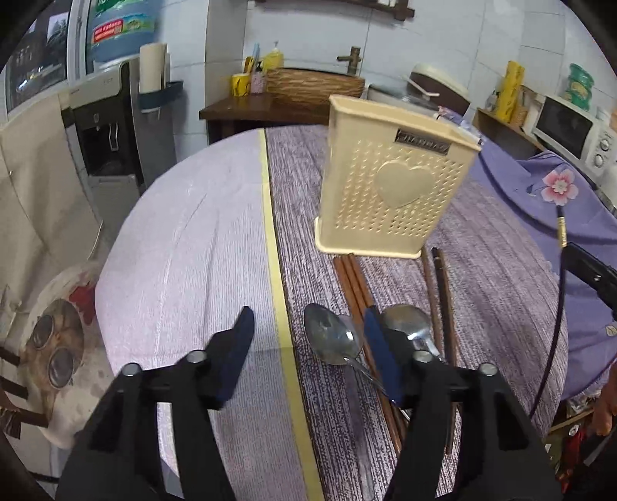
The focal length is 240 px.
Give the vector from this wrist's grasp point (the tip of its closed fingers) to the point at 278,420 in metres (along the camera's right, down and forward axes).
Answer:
(-0.021, 0.089, 0.008)

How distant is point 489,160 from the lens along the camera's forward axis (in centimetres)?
61.1

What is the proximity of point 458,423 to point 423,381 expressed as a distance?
0.532 ft

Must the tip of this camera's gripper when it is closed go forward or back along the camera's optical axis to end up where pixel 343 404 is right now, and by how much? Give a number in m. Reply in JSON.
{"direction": "forward", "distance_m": 0.021}

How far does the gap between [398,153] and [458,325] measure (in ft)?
0.606

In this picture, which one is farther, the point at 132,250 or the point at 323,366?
the point at 132,250

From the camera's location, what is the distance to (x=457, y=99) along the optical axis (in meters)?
0.727

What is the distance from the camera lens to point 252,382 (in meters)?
0.157

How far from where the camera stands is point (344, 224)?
23.7 cm

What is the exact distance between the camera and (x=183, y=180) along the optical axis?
33.3 cm

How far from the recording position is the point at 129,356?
14.7 centimetres

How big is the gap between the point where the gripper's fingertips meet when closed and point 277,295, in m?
0.091

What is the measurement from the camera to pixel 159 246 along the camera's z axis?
0.237 metres

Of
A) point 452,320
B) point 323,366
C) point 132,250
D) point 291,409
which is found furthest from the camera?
point 132,250

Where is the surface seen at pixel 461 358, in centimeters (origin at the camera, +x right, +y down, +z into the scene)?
(15.1, 10.9, 18.0)

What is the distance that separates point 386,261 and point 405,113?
0.548ft

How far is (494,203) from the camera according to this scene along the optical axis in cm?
43.4

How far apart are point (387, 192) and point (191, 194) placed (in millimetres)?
266

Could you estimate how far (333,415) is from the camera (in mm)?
145

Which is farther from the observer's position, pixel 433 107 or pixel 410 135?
pixel 433 107

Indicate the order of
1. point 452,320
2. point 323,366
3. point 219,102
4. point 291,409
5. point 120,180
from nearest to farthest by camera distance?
point 291,409, point 323,366, point 452,320, point 120,180, point 219,102

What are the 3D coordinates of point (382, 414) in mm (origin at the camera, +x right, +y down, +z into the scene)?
(58, 129, 146)

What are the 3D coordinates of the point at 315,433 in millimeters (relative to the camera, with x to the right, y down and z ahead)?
(5, 134, 134)

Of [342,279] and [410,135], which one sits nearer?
[410,135]

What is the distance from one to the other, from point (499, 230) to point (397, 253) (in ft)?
0.930

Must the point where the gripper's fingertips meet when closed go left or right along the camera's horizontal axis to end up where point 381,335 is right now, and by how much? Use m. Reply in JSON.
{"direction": "right", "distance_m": 0.031}

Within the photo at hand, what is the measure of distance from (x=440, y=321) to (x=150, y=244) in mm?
335
